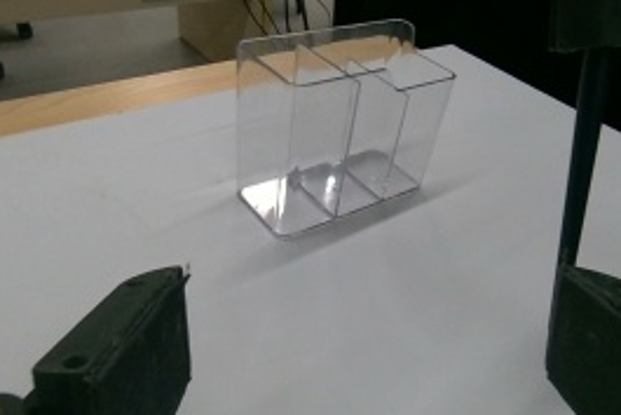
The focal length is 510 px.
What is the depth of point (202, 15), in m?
1.847
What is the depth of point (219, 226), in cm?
32.1
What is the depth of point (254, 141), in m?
0.299
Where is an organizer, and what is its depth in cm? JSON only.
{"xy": [343, 90], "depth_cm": 26.5}
